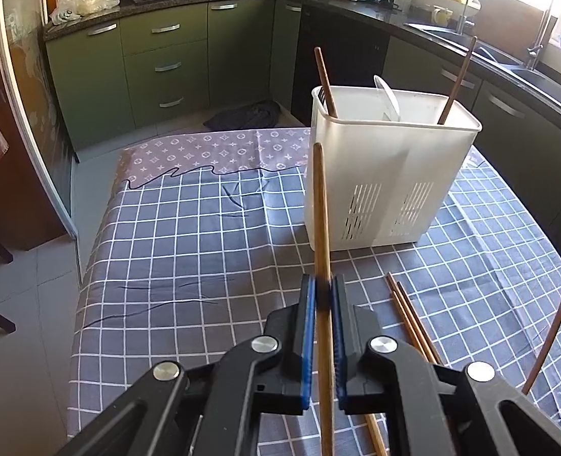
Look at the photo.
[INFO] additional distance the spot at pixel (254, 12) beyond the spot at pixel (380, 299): 1.140 meters
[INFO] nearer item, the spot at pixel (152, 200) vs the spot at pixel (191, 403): The spot at pixel (191, 403)
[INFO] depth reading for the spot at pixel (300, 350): 0.081 meters
